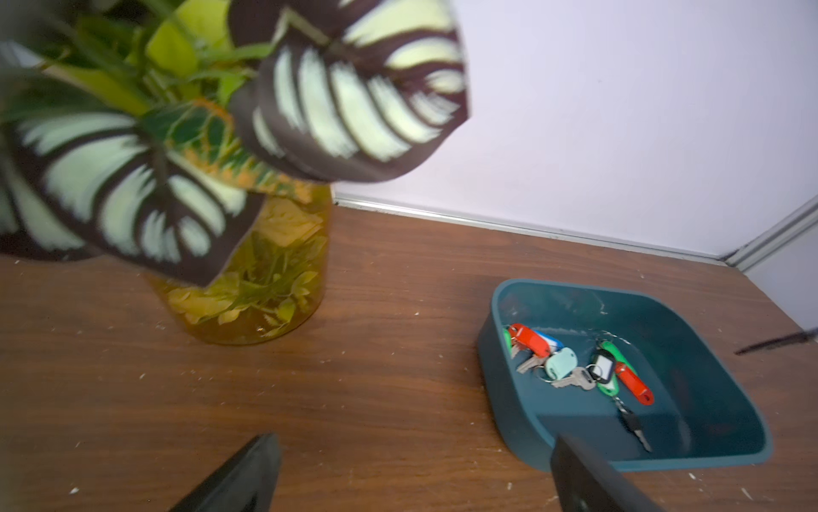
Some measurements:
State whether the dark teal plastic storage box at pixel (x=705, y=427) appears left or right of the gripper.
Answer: right
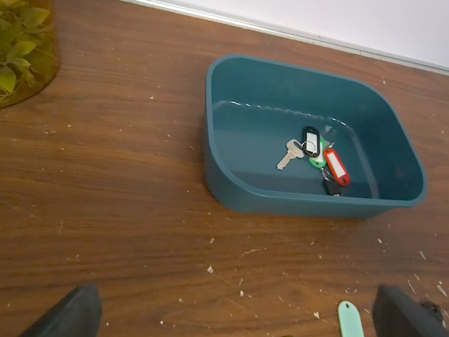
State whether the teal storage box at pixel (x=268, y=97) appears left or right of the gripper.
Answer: right
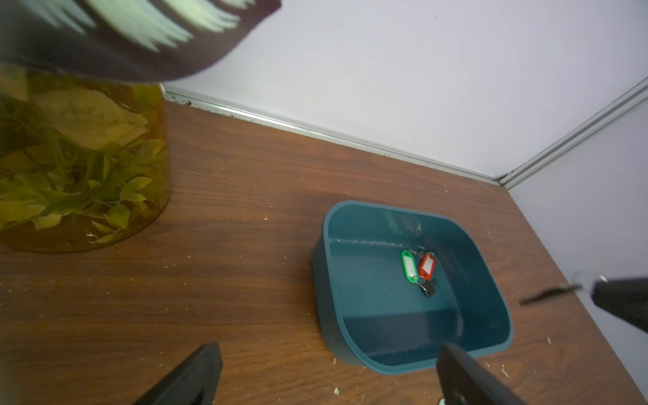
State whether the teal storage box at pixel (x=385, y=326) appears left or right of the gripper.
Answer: right
